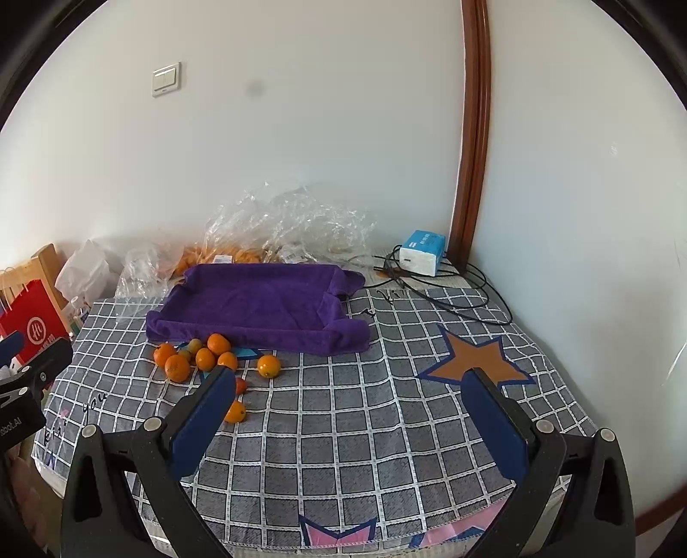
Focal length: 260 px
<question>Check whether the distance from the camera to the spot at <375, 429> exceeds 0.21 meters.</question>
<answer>Yep.</answer>
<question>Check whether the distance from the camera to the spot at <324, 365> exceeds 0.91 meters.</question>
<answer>Nope.</answer>
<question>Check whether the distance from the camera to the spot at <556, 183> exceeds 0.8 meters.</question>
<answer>Nope.</answer>
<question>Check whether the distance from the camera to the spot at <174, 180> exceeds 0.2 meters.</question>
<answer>Yep.</answer>
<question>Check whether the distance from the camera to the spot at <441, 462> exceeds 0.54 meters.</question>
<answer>Nope.</answer>
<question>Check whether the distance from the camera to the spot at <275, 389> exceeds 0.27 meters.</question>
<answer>Yep.</answer>
